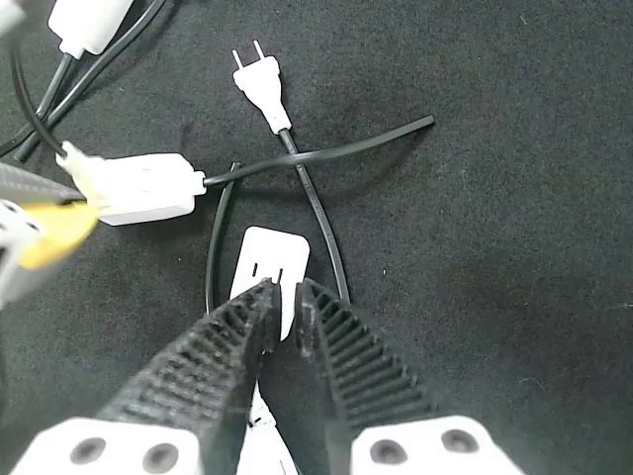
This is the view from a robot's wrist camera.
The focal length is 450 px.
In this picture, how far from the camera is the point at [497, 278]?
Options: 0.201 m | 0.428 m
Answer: 0.201 m
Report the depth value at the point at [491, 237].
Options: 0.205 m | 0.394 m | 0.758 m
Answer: 0.205 m
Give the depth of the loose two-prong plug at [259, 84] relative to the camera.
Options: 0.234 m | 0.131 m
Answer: 0.234 m
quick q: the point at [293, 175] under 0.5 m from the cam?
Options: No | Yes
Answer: Yes
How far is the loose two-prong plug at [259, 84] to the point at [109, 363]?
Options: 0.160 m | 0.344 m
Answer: 0.160 m
